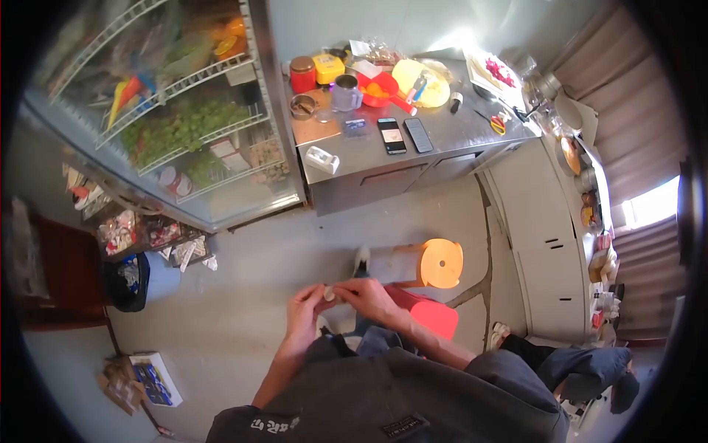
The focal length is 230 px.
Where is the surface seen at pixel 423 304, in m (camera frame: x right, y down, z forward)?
(0.366, 0.435, 1.010)

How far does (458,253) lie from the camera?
111.5 cm

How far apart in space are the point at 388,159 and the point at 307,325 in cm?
61.8

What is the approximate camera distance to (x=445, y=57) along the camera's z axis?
3.205 feet

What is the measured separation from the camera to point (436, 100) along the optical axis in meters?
0.878

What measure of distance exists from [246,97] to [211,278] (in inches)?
49.70

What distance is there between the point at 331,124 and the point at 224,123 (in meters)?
0.404

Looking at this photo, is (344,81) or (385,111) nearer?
(344,81)

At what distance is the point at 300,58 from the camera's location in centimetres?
70.9

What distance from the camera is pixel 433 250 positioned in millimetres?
1091

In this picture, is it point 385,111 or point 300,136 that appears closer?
point 300,136

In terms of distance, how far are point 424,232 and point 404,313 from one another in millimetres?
1331

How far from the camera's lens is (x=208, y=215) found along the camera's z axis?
3.595 feet

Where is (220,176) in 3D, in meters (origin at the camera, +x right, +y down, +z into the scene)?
(-0.508, -0.155, 0.790)

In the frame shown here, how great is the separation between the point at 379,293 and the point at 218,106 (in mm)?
641

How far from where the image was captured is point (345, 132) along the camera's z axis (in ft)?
2.609

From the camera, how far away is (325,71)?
784 mm

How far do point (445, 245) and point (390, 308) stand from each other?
80.8 centimetres

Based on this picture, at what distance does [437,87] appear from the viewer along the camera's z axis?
88.7 centimetres

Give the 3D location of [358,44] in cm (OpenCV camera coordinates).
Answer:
(4.5, -75.7, 80.0)
